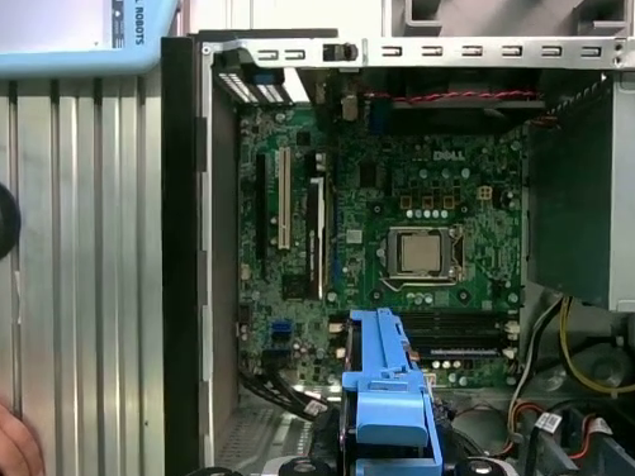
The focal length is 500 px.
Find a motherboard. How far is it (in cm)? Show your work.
Position in the image: (361, 217)
Endpoints: (240, 245), (520, 250)
Span in pixels = √((520 - 240)² + (250 - 245)²) = 280 px
True span ≈ 24.2 cm
Distance from the camera = focal length × true span / span in pixels = 500 × 24.2 / 280 = 43.2 cm
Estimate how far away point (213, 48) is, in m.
0.283
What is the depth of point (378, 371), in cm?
17.3
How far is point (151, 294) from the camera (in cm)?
45.9
